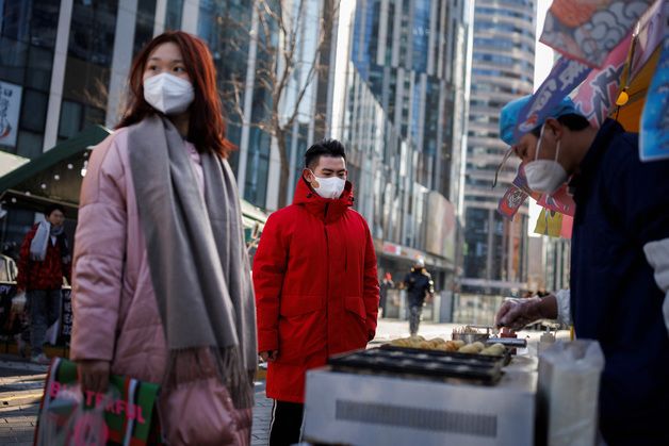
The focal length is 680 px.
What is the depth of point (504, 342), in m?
3.352
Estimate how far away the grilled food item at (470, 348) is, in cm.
260.1
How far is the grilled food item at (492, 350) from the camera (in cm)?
263.5
